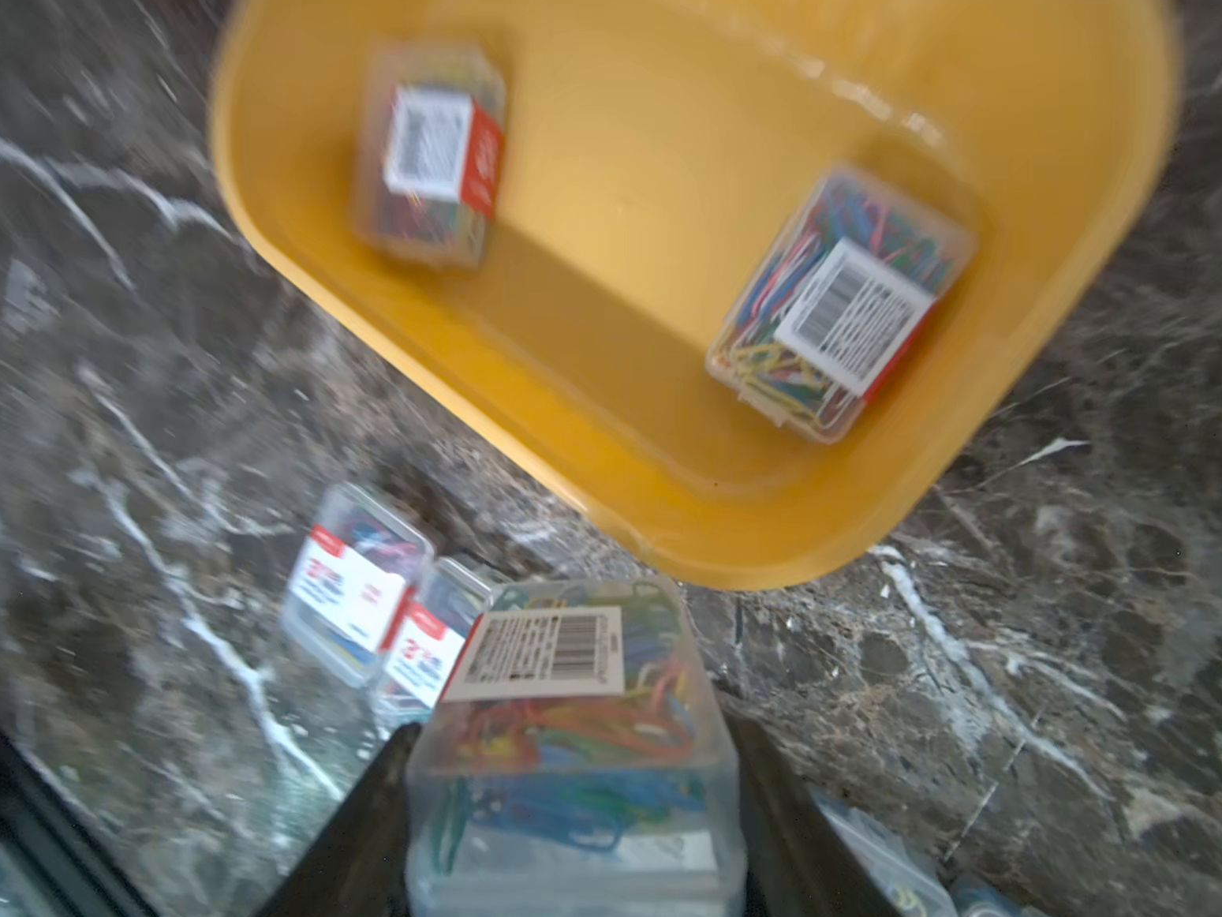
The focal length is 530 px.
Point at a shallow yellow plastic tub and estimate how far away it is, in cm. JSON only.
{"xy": [997, 91], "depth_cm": 14.1}
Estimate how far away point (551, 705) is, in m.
0.09
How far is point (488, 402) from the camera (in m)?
0.17
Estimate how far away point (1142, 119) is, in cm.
10.9
